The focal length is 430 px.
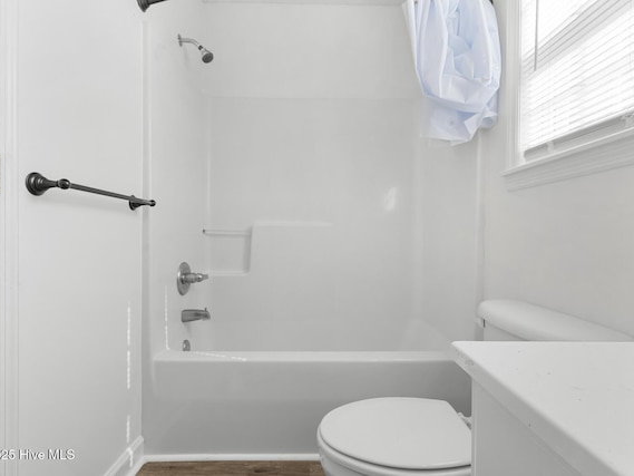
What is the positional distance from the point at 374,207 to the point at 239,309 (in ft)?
2.88

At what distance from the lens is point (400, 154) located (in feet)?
7.29

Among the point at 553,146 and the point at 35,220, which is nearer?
the point at 35,220

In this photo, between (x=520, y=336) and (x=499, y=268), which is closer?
(x=520, y=336)

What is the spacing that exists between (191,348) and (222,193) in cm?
80

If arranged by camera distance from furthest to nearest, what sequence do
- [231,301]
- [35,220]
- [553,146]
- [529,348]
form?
[231,301], [553,146], [35,220], [529,348]

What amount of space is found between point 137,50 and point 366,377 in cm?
131

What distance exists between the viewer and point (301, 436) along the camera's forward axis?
1.43 m

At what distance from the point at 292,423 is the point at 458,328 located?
80 centimetres

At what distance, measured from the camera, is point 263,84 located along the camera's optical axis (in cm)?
223

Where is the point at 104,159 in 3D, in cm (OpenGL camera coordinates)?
(-60, 22, -122)

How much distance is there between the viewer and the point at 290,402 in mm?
1405

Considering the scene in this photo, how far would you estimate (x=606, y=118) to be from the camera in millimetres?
966

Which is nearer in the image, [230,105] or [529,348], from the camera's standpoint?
[529,348]

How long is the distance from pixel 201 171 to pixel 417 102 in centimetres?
116

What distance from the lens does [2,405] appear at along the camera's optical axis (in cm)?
84

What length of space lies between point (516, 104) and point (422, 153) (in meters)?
0.78

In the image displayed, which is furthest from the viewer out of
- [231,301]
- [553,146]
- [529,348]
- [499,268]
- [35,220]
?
[231,301]

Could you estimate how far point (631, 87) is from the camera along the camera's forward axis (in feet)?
3.04

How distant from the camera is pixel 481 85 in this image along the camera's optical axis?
149 centimetres

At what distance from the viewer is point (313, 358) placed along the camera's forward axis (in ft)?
4.59

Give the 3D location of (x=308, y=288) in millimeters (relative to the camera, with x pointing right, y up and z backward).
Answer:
(-45, -258, -2194)

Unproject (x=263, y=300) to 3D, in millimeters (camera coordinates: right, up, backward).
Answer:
(-273, -321, -2202)
